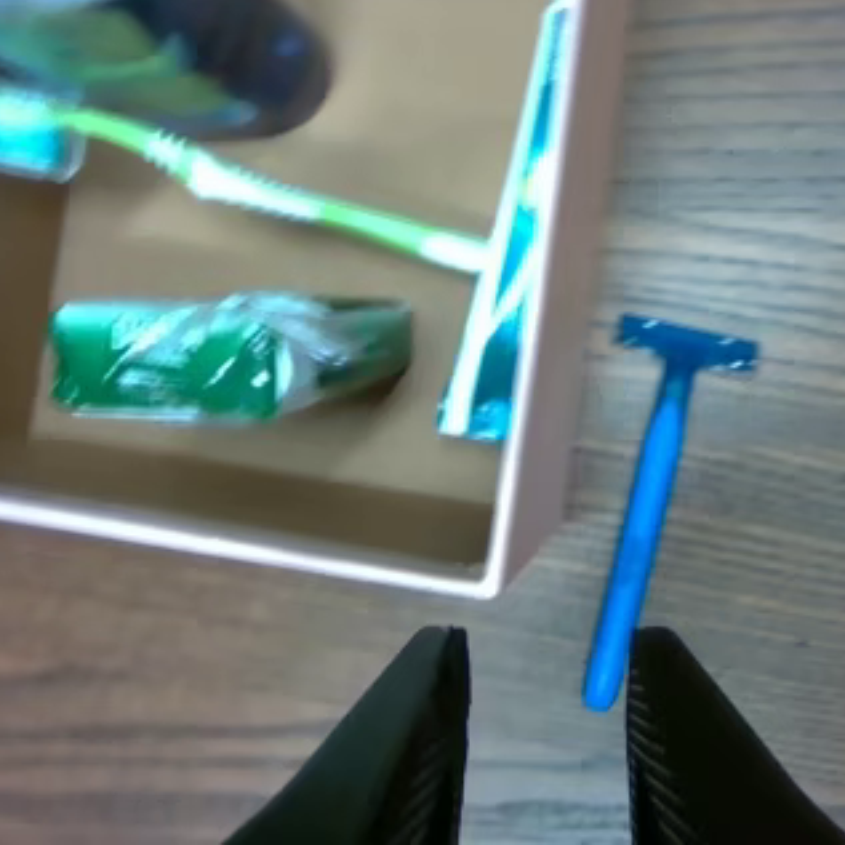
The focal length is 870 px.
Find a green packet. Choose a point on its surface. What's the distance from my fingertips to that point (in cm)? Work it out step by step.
Where the fingertips would meet: at (528, 679), depth ≈ 9.5 cm
Green packet: at (246, 355), depth ≈ 19.3 cm
Forward = object depth - fingertip depth = 19.3 - 9.5 = 9.8 cm
Right of the fingertips ≈ -6.3 cm
Down from the fingertips ≈ -3.6 cm
Straight-line distance = √(forward² + right² + down²) = √(9.8² + (-6.3)² + (-3.6)²) = 12.2 cm
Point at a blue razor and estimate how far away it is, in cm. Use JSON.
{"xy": [694, 350], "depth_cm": 26.1}
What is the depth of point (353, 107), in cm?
28.2
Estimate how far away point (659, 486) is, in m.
0.257
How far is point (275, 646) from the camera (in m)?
0.275
